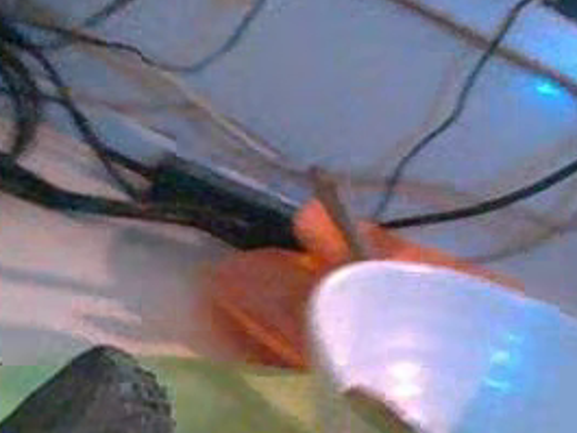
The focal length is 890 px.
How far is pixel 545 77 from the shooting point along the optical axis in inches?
24.47

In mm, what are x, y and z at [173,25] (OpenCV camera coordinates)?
(-79, -130, 646)

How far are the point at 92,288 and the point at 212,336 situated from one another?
0.057 metres

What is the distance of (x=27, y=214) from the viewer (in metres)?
0.464

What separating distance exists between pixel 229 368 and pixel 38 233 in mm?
154

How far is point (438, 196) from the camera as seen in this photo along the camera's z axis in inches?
25.09

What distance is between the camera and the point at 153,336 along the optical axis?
38.1 cm

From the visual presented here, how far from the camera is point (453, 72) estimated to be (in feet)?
2.056

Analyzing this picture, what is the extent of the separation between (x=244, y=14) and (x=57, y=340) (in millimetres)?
360

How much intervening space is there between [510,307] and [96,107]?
1.323 feet

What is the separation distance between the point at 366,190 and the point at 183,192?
0.132 meters

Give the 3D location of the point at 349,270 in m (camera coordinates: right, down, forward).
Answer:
(0.020, 0.018, 0.288)

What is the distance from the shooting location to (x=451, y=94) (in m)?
0.628

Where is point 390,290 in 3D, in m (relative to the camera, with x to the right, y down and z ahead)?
(0.035, 0.026, 0.304)

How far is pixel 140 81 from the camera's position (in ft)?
2.133

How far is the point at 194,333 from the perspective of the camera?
15.88 inches

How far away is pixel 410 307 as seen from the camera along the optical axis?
0.311m
